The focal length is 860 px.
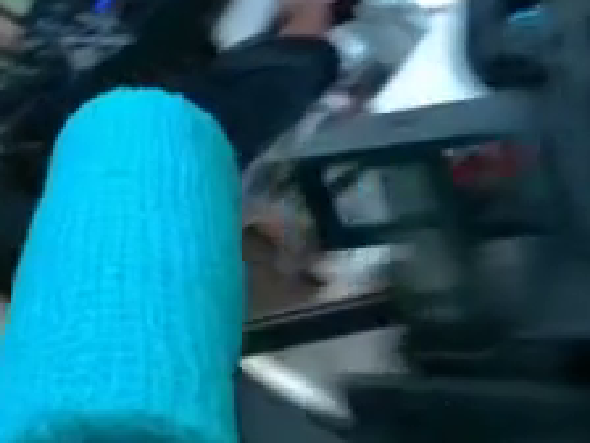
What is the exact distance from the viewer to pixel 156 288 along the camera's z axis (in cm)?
9.4

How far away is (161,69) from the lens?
50.9 cm

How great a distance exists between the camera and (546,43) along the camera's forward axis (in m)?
0.297

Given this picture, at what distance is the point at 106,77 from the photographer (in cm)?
50.2

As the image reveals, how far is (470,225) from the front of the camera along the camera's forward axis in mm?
206

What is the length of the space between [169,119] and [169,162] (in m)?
0.015

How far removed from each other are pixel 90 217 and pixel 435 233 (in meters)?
0.114

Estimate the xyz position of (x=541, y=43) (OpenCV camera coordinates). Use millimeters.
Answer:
(76, -56, 298)

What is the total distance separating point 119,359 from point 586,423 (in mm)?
142

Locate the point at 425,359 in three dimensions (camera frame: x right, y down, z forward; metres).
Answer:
(0.029, 0.033, 0.211)

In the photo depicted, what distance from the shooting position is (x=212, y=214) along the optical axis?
0.380 ft

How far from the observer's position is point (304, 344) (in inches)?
23.42

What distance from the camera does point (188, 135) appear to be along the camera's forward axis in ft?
0.438

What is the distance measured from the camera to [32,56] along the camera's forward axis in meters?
0.549

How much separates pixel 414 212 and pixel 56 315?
0.419ft

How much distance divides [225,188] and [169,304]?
1.53 inches

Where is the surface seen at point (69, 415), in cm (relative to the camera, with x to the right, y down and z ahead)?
(-2.0, 1.7, 7.3)
